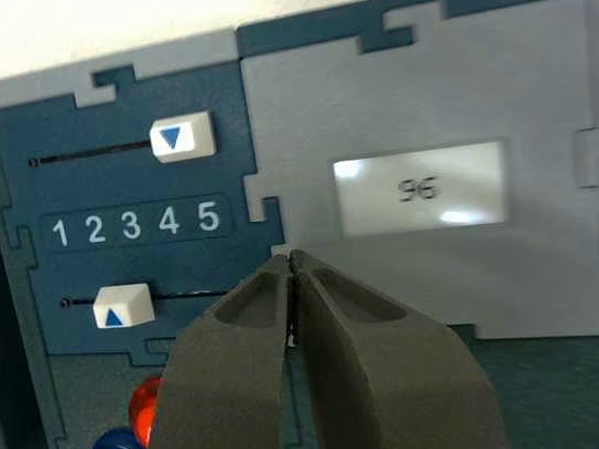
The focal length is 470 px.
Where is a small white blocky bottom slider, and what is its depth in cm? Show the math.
Location: (122, 308)
Edges: (93, 309), (151, 303)
Apparent size = √((151 − 93)² + (309 − 303)²) = 58 px
Actual size ≈ 2.0 cm
Depth = focal length × actual size ÷ apparent size = 470 × 2.0 ÷ 58 = 16.2 cm
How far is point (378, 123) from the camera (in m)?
0.145
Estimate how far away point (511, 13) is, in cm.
13.2
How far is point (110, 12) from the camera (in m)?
0.248
